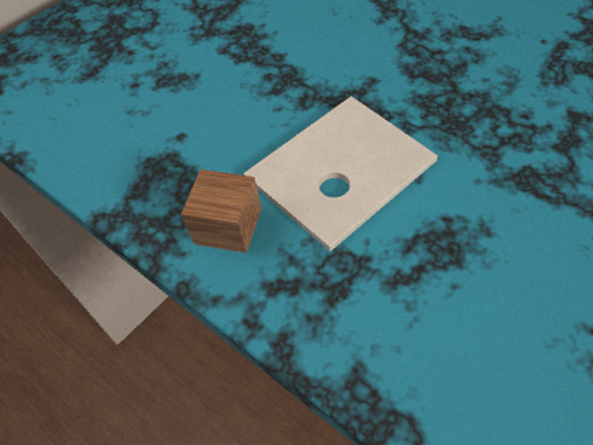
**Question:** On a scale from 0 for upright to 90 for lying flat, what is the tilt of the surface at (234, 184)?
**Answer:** 90°

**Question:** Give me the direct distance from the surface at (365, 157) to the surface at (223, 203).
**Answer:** 0.16 m

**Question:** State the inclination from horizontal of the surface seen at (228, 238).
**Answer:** 90°

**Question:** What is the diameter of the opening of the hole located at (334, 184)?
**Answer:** 0.03 m

